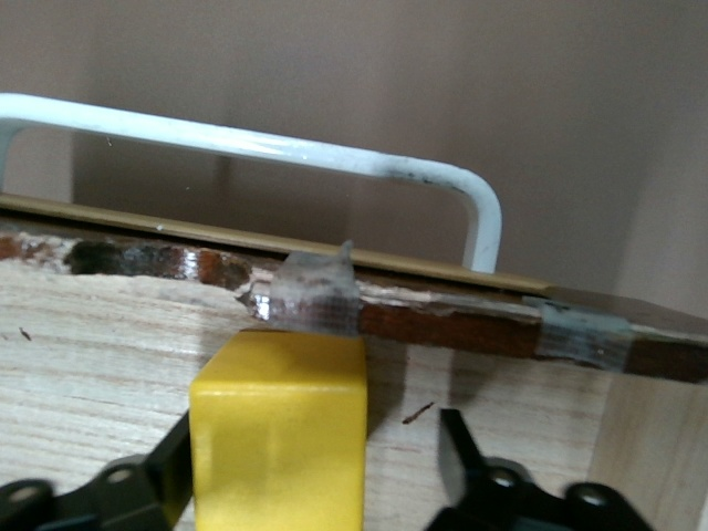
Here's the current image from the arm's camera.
Q: A curtain drawn across the picture starting from the right side would cover which first, the white handle or the yellow block at [279, 398]?
1: the yellow block
2: the white handle
A: 1
Q: If this image were rotated 180 degrees, which side of the gripper would the white handle be on, left or right?
1: left
2: right
A: 2
